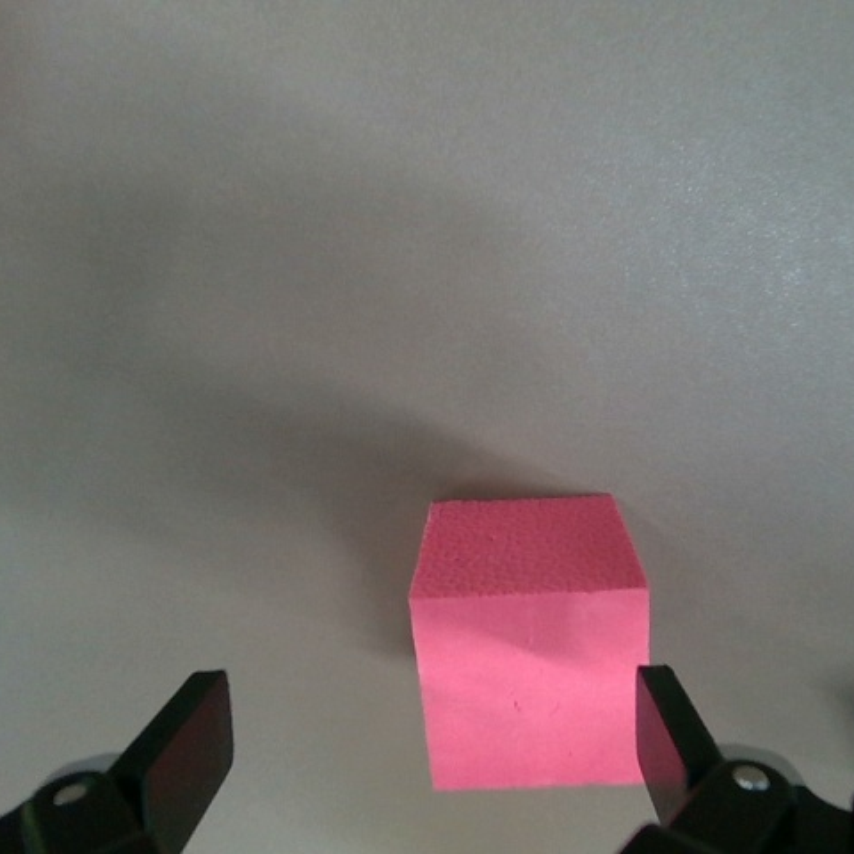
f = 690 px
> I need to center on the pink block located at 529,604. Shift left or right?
right
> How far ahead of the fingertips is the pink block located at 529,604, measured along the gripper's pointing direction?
around 9 mm
